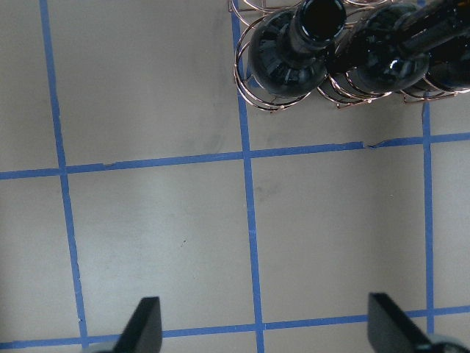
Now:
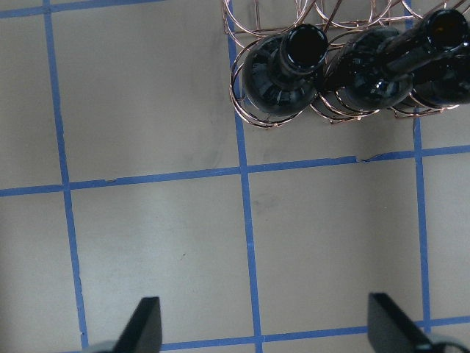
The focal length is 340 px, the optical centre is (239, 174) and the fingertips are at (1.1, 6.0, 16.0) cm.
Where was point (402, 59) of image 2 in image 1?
[420, 36]
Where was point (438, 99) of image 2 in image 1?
[453, 82]
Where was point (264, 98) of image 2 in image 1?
[272, 78]
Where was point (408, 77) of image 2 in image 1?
[425, 57]
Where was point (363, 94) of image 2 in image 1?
[375, 75]
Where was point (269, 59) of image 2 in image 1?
[278, 35]
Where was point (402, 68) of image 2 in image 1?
[420, 46]
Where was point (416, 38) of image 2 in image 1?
[439, 13]
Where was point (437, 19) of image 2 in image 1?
out of view
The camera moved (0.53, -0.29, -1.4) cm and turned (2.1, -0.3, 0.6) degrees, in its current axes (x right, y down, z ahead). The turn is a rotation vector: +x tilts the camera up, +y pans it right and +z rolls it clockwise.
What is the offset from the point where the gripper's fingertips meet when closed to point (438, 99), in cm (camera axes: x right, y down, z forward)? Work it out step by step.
In image 1: (453, 82)
Lens distortion: small
With the camera's turn undone = (453, 82) rotated by (-2.1, 0.3, -0.6) degrees = (453, 93)
Disparity in x = 453 - 438 = 15 px
Pixels from centre = 453 - 239 = 214 px
Depth = (focal length * move right - pixels from centre * move ahead) / disparity = (340 * 0.53 - 214 * (-1.4)) / 15 = (180.2 - (-299.6)) / 15 = 479.8 / 15 = 32.0 cm
Right of the camera = (x - centre x) * depth / focal length = (438 - 239) * 32.0 / 340 = 18.7 cm
Down from the camera = (y - centre y) * depth / focal length = (99 - 174) * 32.0 / 340 = -7.1 cm
From the fingertips = (right, down, depth) - fingertips = (18.7, -7.1, 32.0) - (1.1, 6.0, 16.0) = (17.6, -13.1, 16.0) cm
Between the fingers? no
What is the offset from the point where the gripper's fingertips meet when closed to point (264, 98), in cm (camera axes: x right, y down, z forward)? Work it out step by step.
In image 1: (272, 78)
Lens distortion: small
With the camera's turn undone = (272, 78) rotated by (-2.1, 0.3, -0.6) degrees = (273, 91)
Disparity in x = 273 - 264 = 9 px, too small to triangulate
Depth: about 29.1 cm
Right of the camera = (x - centre x) * depth / focal length = (264 - 239) * 29.1 / 340 = 2.1 cm
Down from the camera = (y - centre y) * depth / focal length = (98 - 174) * 29.1 / 340 = -6.5 cm
From the fingertips = (right, down, depth) - fingertips = (2.1, -6.5, 29.1) - (1.1, 6.0, 16.0) = (1.0, -12.5, 13.1) cm
Between the fingers? no
